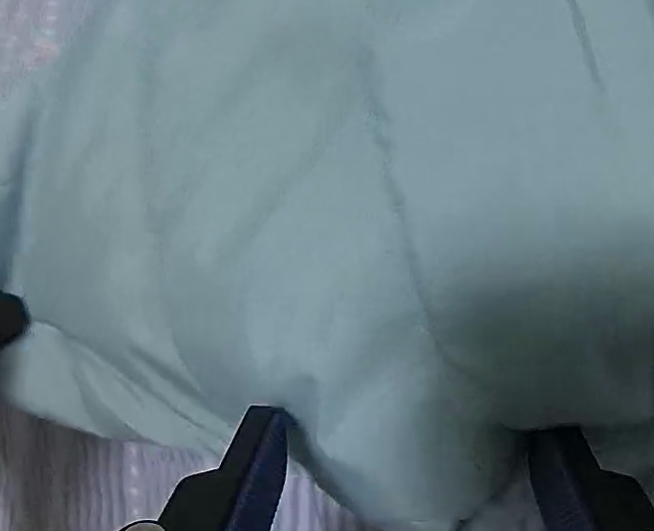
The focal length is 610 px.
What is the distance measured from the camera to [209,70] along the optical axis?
0.15m

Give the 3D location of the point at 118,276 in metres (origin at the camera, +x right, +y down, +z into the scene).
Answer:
(-0.059, 0.003, 0.167)

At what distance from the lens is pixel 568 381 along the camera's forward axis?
100 millimetres

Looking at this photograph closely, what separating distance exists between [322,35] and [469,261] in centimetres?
6.1

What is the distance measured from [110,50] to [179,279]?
3.13 inches

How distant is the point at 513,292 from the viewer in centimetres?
10.2

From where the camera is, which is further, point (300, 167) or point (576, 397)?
point (300, 167)

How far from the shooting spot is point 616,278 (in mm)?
95

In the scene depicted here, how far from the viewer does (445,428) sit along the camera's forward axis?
0.359 feet

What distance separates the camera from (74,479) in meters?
0.27

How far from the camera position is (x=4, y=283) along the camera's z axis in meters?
0.21

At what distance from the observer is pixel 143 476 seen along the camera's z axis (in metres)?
0.24

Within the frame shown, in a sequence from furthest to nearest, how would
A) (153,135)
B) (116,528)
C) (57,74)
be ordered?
(116,528), (57,74), (153,135)

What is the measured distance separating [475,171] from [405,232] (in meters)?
0.02

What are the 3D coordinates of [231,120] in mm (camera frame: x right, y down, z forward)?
(-23, -35, 143)

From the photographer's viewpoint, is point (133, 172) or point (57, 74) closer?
point (133, 172)

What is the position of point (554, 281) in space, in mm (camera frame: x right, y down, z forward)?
(39, 3, 99)

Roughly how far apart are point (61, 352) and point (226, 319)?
0.317ft

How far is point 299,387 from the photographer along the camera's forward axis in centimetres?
12.6

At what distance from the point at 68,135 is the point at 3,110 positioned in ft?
0.16

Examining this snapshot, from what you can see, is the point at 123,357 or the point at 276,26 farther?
the point at 123,357

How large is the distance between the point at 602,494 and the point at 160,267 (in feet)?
0.39

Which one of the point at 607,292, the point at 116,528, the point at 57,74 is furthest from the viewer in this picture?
the point at 116,528
